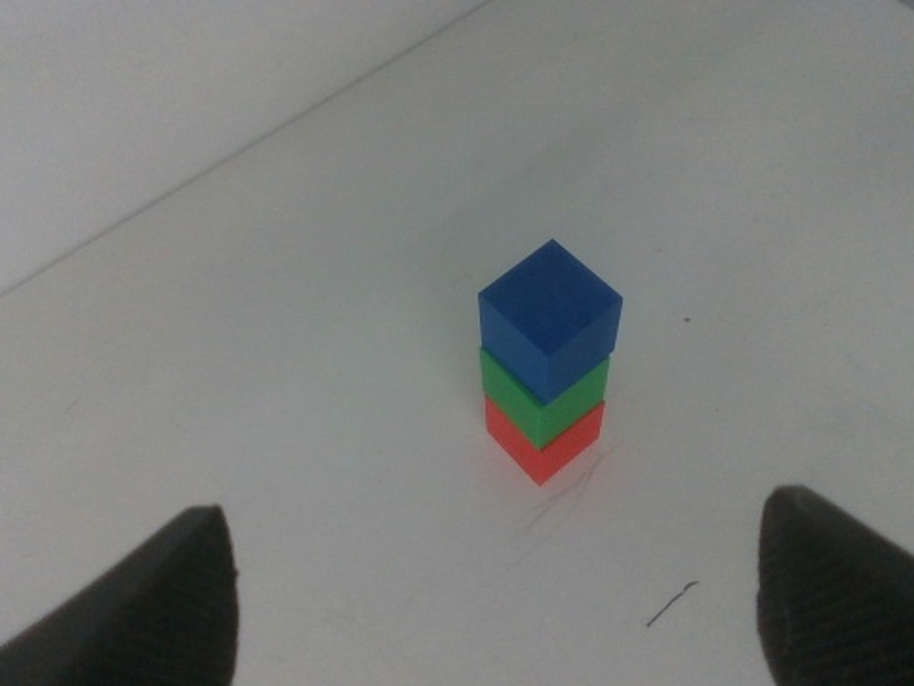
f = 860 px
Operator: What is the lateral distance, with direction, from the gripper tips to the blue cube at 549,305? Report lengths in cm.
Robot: 3.0cm to the right, approximately.
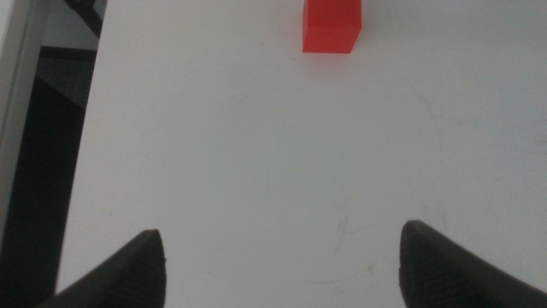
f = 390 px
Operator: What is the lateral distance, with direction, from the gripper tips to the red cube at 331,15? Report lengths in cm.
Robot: 4.9cm to the right, approximately.
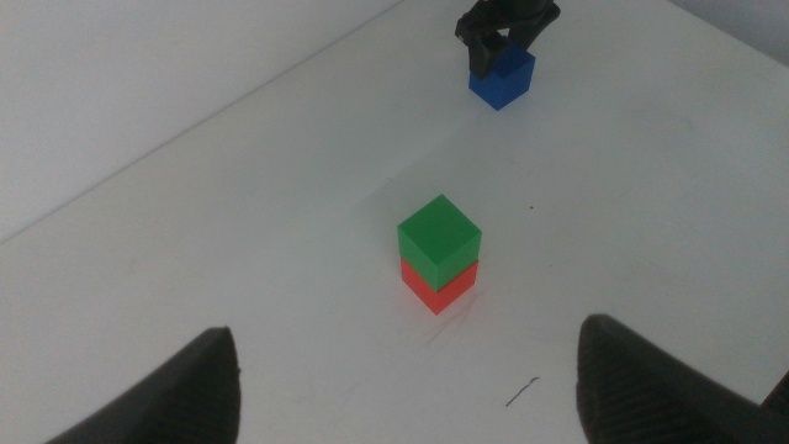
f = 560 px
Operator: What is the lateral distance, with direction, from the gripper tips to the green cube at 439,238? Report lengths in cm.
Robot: 3.1cm to the right, approximately.
